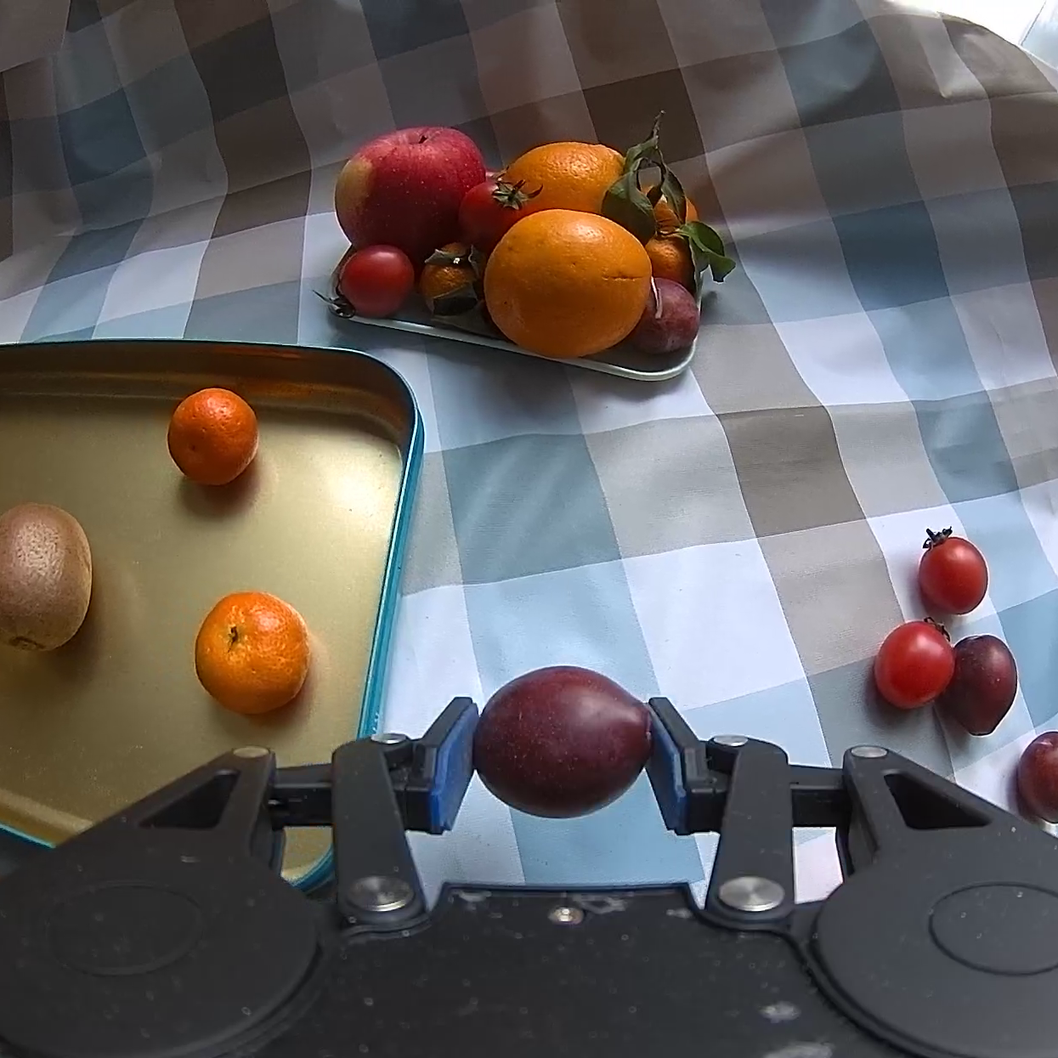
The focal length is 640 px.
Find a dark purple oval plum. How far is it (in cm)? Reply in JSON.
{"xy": [561, 742], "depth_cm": 12.4}
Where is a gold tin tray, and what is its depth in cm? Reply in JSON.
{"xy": [84, 454], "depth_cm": 23.2}
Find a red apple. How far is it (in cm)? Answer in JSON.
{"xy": [400, 189], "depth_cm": 24.5}
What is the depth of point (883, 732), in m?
0.238
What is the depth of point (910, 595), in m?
0.268
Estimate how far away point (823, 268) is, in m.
0.332
